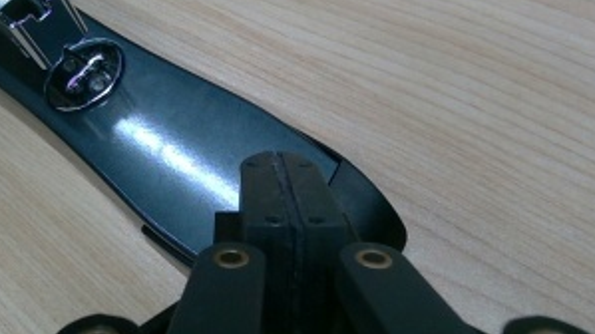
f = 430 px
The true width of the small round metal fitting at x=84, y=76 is 2.1 cm.
